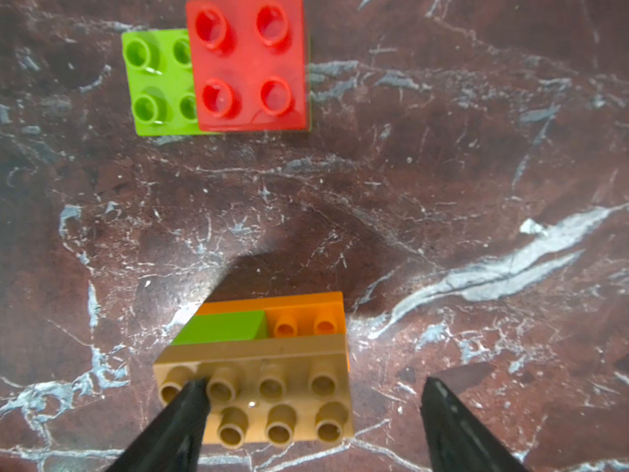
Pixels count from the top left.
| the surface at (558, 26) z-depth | 9.7 cm |
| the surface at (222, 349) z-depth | 9.9 cm |
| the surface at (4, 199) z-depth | 12.6 cm |
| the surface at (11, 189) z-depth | 12.5 cm |
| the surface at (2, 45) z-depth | 10.9 cm |
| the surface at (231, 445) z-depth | 9.7 cm |
